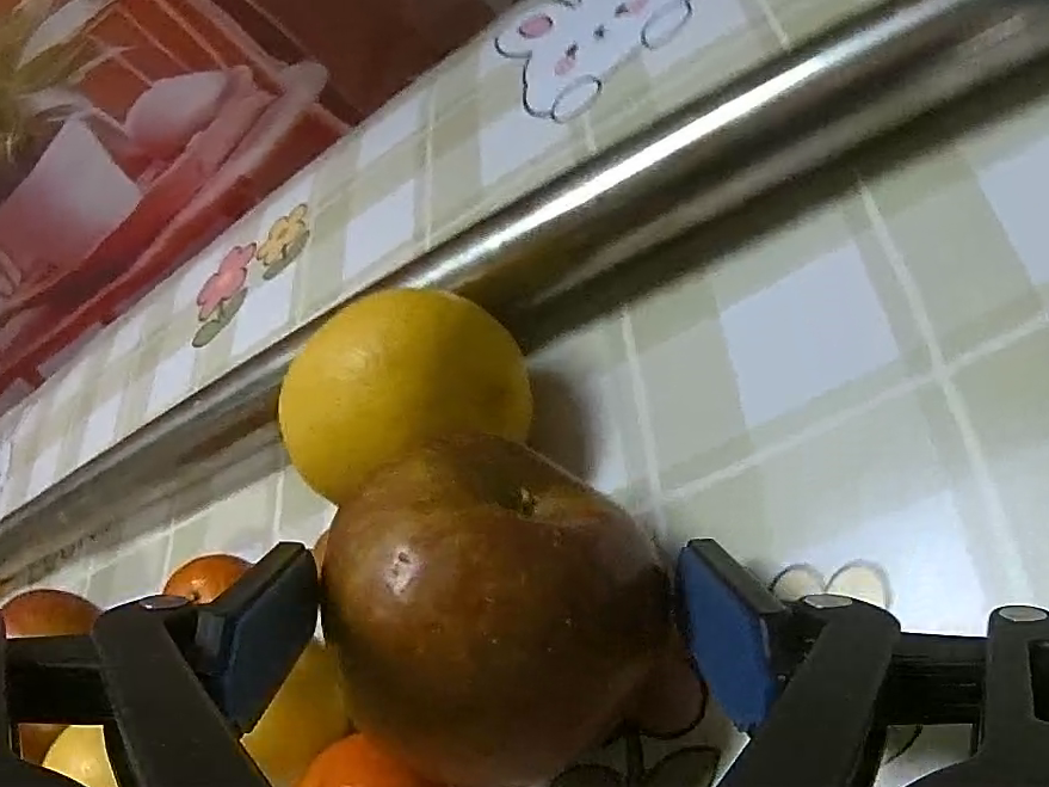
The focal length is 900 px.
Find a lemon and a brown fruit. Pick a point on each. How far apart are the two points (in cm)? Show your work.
Lemon: at (401, 369), depth ≈ 18.3 cm
Brown fruit: at (493, 601), depth ≈ 12.2 cm
Gap across the image ≈ 3.7 cm
Depth gap = 18.3 − 12.2 = 6.1 cm
Distance = √(gap across the image² + depth gap²) = √(3.7² + 6.1²) = 7.1 cm
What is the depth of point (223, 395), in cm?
27.4
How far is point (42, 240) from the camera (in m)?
0.631
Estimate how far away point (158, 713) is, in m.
0.070
